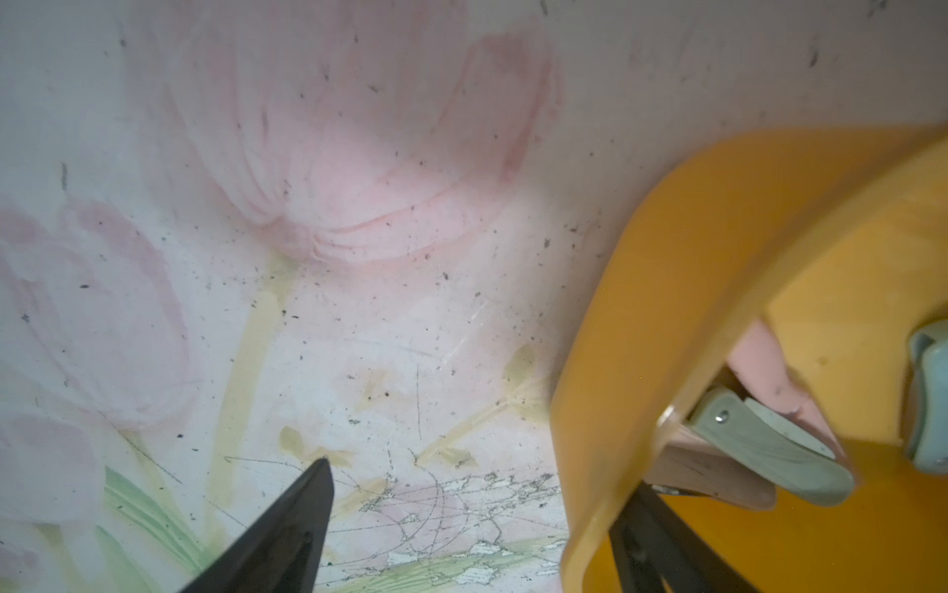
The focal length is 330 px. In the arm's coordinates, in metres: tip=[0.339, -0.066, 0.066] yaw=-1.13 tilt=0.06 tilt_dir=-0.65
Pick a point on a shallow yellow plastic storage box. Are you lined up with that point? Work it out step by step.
Shallow yellow plastic storage box: pixel (841, 280)
Where the gripper would land: (464, 364)
Offset right in the image ≈ 0.142 m
Offset up in the image ≈ 0.035 m
Image right, in the arm's axes = (cos(yaw), sin(yaw)) = (cos(-1.13), sin(-1.13)) = (0.427, -0.904)
Image up, in the arm's axes = (-sin(yaw), cos(yaw)) = (0.904, 0.427)
Move = offset right × image right + offset up × image up = 0.142 × (0.427, -0.904) + 0.035 × (0.904, 0.427) = (0.092, -0.113) m
Goal = tip + move = (0.339, -0.066) + (0.092, -0.113) = (0.431, -0.179) m
Length of the move = √(0.092² + (-0.113)²) = 0.146 m
Lined up (within 0.02 m)? 0.146 ≥ 0.02, so no
